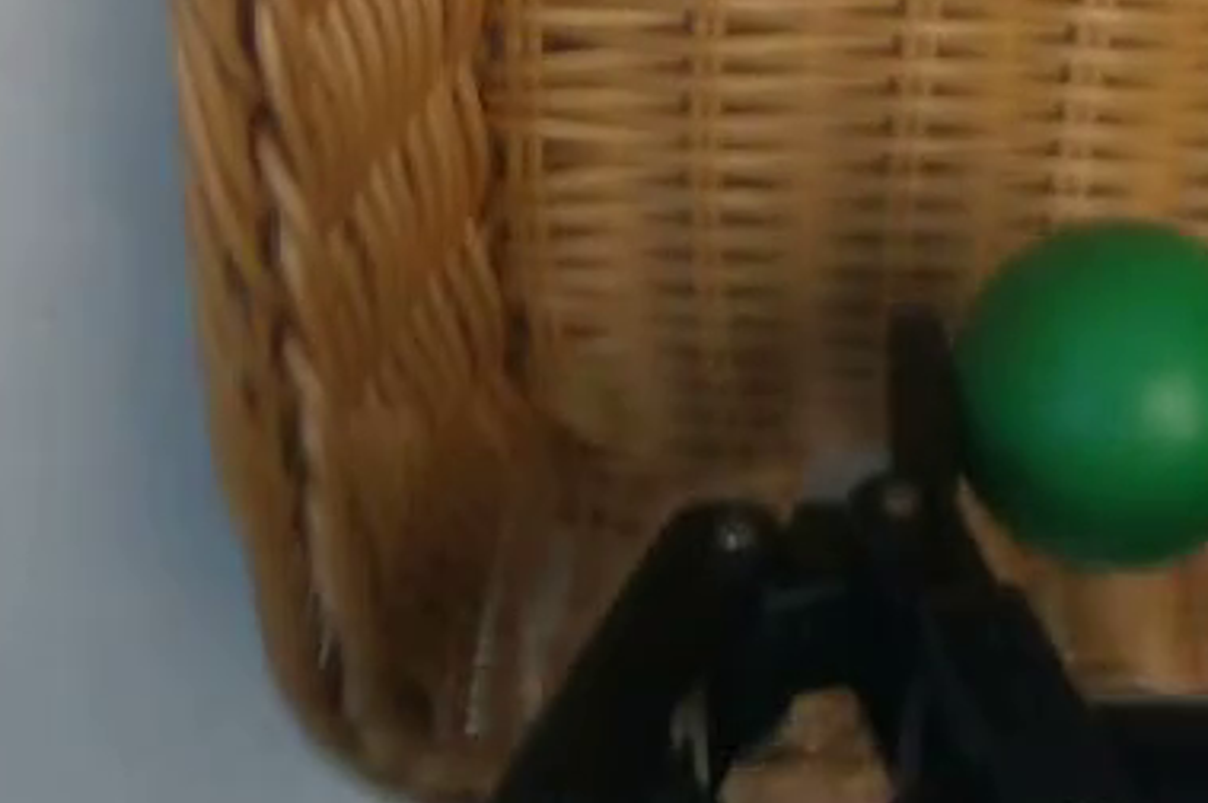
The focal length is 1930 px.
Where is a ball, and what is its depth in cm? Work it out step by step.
Location: (1126, 390)
Opposite edges: (1116, 220), (1133, 564)
Span in the image = sqrt((1133 - 1116)^2 + (564 - 220)^2) = 344 px
Actual span ≈ 3.6 cm
Depth = focal length * actual span / span in the image = 1930 * 3.6 / 344 = 20.2 cm
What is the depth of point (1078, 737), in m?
0.144
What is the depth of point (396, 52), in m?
0.238
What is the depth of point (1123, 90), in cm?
28.9
